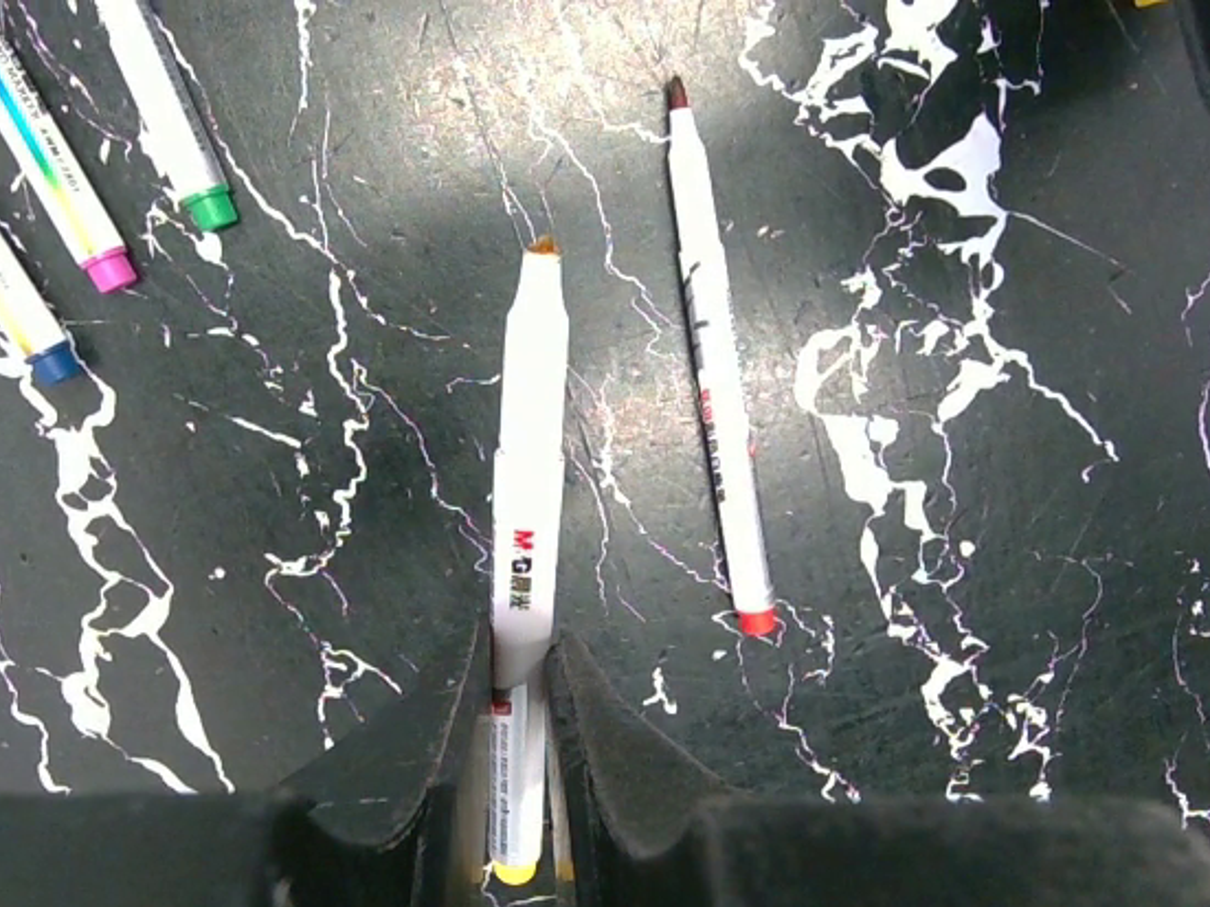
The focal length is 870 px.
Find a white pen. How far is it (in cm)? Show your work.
Pixel: (692, 198)
Edges: (675, 77), (757, 636)
Size in the image = √((757 - 675)² + (636 - 77)²) = 565 px
True size ≈ 13.5 cm
Depth = focal length · true size / size in the image = 870 · 13.5 / 565 = 20.8 cm
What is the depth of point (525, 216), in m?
0.195
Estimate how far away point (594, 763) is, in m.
0.086
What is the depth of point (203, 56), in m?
0.181
